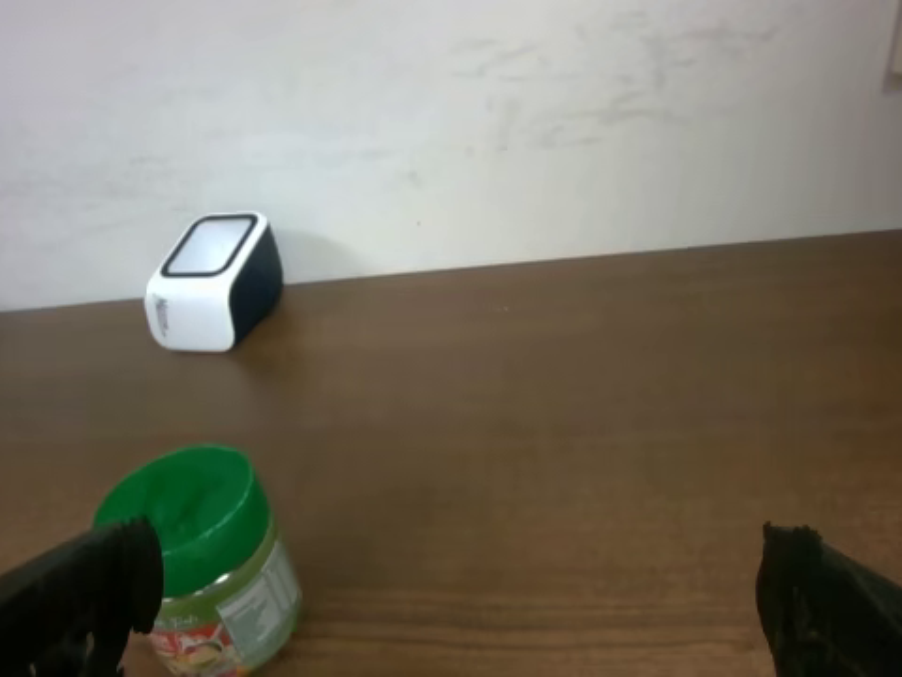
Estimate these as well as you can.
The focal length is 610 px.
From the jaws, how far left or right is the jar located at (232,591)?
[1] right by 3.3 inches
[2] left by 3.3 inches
[2]
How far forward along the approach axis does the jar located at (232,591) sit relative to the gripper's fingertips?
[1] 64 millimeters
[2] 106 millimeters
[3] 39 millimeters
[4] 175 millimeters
[2]
